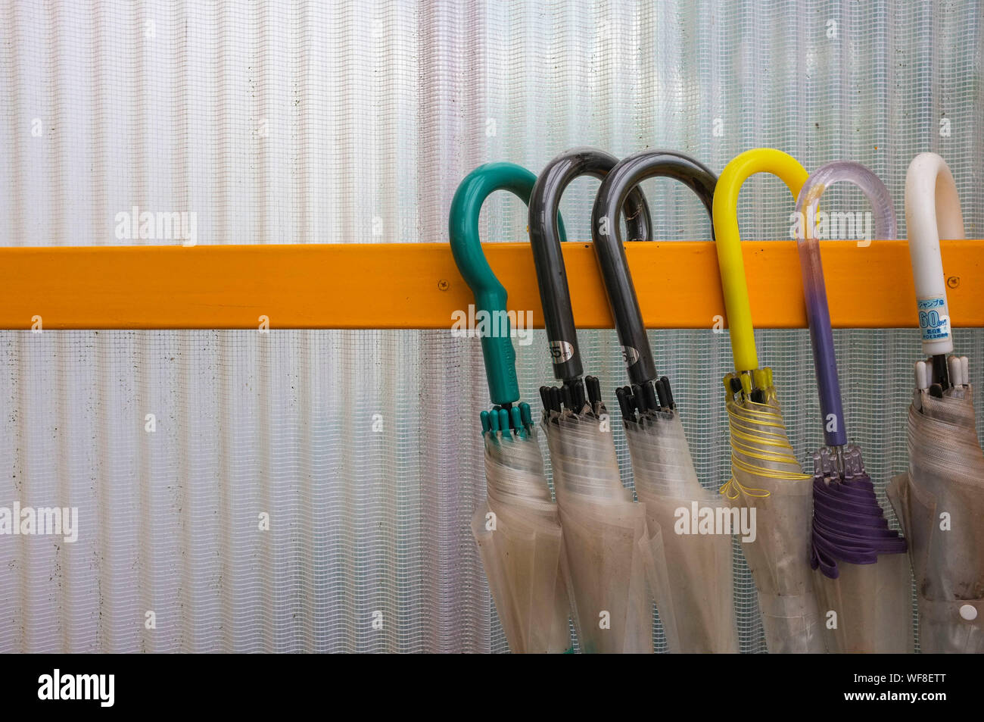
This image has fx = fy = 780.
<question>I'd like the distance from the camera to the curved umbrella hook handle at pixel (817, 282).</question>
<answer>around 53.4 cm</answer>
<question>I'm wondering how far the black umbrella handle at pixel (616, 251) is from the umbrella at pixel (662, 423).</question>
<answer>around 12.0 cm</answer>
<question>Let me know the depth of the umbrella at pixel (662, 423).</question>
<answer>around 52.8 cm</answer>
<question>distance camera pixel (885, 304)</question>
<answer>around 55.4 cm</answer>
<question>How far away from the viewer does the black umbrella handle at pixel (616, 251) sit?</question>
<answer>around 52.5 cm</answer>
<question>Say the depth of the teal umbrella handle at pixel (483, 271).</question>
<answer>around 52.9 cm</answer>
